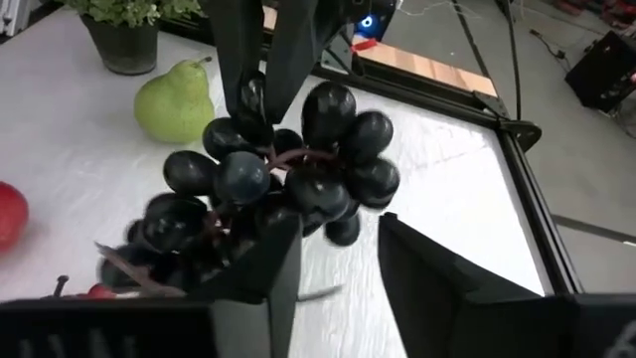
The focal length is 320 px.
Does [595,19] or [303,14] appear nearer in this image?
[303,14]

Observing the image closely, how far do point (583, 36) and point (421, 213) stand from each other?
4.723 m

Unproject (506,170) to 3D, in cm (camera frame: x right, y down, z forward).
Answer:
(30.0, -1.2, 50.5)

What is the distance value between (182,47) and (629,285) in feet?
6.851

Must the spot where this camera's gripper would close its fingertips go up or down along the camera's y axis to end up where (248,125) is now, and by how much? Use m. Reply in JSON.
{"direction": "up", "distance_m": 0.036}

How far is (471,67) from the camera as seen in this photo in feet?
8.453

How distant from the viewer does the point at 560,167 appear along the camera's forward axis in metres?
1.991

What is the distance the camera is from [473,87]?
0.633 m

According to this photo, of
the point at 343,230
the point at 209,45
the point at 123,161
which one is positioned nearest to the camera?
the point at 343,230

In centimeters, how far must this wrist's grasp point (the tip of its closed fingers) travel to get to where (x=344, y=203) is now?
1.0

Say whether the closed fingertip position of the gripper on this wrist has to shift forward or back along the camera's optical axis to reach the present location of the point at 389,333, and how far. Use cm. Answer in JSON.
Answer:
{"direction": "forward", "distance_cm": 18.9}

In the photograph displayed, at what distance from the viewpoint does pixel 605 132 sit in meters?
2.464

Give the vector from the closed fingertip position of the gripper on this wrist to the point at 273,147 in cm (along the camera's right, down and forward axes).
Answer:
(-2.6, -3.0, 1.0)

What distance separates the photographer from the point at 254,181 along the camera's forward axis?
0.107m

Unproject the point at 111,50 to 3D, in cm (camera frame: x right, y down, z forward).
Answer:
(-24.7, -15.5, 38.7)

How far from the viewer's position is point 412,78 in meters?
0.579

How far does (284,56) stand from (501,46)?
367.0 centimetres

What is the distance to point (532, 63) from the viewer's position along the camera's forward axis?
118.25 inches

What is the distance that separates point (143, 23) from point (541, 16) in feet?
15.921

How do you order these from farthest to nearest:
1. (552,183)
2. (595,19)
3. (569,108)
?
(595,19) > (569,108) > (552,183)

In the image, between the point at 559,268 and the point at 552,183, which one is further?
the point at 552,183

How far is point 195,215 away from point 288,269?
1.96 inches

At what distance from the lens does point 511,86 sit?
100.28 inches

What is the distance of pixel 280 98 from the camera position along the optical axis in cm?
10.7

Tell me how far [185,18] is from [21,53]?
0.711 feet

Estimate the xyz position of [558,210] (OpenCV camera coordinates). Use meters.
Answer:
(1.306, 0.174, 1.715)
